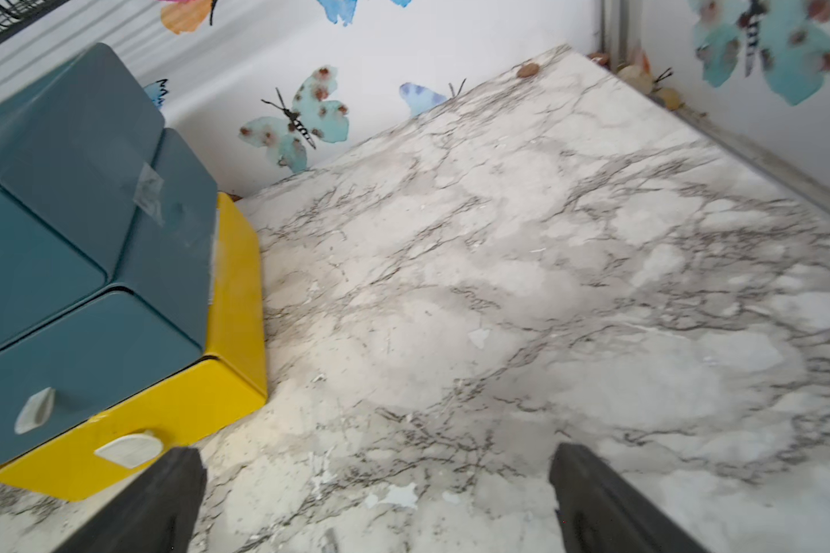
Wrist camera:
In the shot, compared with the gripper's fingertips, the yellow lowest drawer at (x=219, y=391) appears higher.
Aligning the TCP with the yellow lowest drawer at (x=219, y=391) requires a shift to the left.
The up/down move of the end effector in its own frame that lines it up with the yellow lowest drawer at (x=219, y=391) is 11.7 centimetres down.
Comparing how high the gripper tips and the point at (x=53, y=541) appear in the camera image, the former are higher.
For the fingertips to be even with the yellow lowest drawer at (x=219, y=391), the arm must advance 14.1 centimetres.
